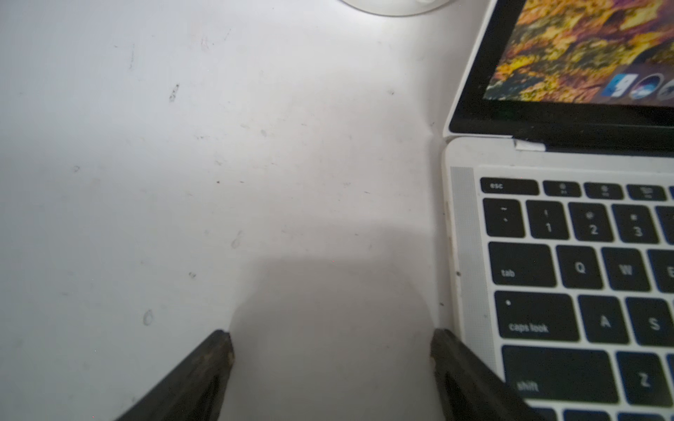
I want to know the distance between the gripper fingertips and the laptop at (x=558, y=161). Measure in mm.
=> 133 mm.
